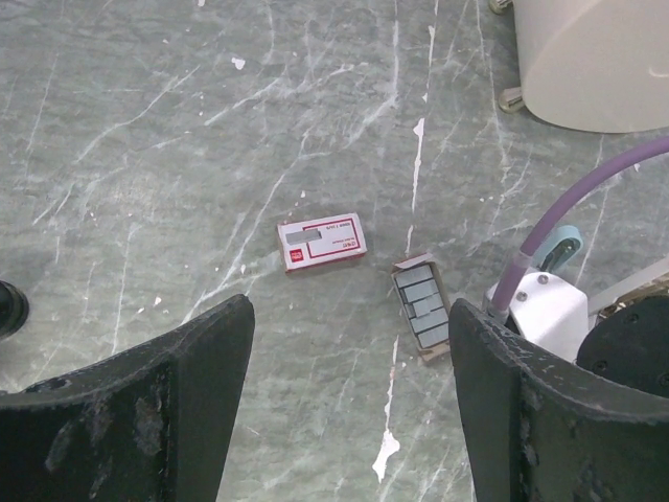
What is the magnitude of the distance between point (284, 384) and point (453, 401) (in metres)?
0.143

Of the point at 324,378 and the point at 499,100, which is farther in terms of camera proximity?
the point at 499,100

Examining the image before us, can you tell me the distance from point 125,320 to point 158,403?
0.288 metres

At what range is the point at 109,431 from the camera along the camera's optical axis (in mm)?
69

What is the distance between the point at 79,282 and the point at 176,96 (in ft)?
0.564

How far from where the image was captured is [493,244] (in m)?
0.422

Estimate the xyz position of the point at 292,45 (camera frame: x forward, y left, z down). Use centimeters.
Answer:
(43.2, 3.9, -19.5)

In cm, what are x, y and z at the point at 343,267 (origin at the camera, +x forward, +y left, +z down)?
(38.7, -0.8, 1.4)

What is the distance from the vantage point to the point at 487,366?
0.100m

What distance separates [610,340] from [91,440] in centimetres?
18.7

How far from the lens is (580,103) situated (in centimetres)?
41.1

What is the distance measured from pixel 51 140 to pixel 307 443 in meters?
0.308

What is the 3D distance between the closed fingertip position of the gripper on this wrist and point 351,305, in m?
0.233

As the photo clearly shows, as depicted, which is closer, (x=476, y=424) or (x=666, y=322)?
(x=476, y=424)

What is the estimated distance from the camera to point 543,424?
69mm

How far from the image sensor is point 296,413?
0.351m

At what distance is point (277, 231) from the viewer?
15.06 inches

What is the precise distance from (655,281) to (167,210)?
0.395 metres

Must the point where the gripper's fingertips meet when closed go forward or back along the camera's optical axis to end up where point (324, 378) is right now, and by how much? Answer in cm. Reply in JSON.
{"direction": "forward", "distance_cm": 21.2}

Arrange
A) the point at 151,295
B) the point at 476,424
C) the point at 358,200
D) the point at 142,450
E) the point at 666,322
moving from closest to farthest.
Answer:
the point at 142,450 → the point at 476,424 → the point at 666,322 → the point at 151,295 → the point at 358,200

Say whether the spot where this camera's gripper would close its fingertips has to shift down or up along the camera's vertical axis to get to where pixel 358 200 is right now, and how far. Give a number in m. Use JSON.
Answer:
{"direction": "up", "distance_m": 0.064}

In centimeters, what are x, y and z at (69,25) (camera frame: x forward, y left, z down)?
(39.3, 22.1, -18.9)

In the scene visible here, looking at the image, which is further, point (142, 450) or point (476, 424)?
point (476, 424)

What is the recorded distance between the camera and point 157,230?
365mm

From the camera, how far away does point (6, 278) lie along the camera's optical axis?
33.7 centimetres

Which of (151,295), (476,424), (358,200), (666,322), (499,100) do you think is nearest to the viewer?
(476,424)

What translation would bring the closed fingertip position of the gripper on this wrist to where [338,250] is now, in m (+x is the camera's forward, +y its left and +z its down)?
(0.224, 0.001, -0.019)
